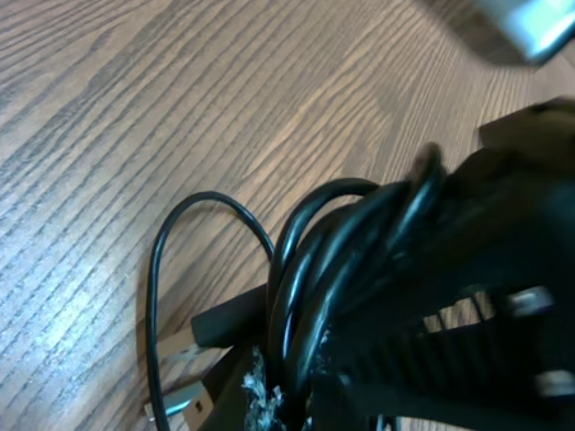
Measure how far the spot at x=180, y=211 and the spot at x=532, y=182 are from each other. Report lengths in meters.
=> 0.186
What distance separates the spot at x=74, y=137 from the camera? Report lengths in meters.
=> 0.217
Compare the spot at x=298, y=78 with the spot at x=291, y=247: which one is closer to the camera?
=> spot at x=291, y=247
What's the distance between the spot at x=298, y=78 and the spot at x=74, y=137? Report lengths in meters.
=> 0.178
